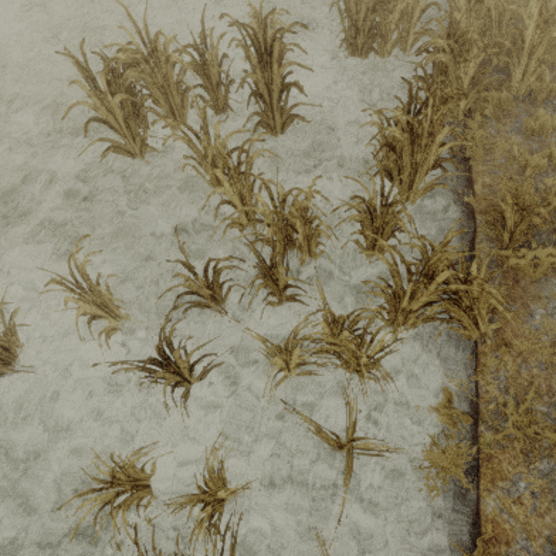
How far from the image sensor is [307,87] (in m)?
6.67

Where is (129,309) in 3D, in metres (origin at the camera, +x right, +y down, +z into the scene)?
(-1.62, 0.31, 5.53)

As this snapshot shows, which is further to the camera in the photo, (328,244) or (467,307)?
(328,244)

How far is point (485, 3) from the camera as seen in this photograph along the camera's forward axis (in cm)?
505

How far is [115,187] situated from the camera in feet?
20.5

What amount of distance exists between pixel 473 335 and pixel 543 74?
4.02 metres

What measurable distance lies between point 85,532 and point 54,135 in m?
4.93

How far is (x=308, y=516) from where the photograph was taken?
4.53 metres

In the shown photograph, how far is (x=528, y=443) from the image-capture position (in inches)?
165

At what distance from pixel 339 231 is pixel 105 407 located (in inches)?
124

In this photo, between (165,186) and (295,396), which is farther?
(165,186)

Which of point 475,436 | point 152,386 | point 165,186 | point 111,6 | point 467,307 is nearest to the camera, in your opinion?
point 467,307

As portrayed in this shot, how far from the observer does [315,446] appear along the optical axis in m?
4.75

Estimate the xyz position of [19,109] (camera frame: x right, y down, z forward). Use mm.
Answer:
(-3718, -2510, 6956)

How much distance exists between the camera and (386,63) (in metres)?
6.72

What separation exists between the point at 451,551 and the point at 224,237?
156 inches

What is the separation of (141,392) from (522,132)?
18.6ft

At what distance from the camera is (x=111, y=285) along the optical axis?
18.6ft

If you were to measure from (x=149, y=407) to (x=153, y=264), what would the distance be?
1.62 metres

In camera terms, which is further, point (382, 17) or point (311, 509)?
point (382, 17)

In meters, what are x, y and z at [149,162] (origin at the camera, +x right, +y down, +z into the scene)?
(-1.71, -1.62, 6.35)

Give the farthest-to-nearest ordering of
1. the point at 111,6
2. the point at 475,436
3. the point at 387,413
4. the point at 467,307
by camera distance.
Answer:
the point at 111,6 > the point at 387,413 > the point at 475,436 > the point at 467,307

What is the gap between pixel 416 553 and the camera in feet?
14.1
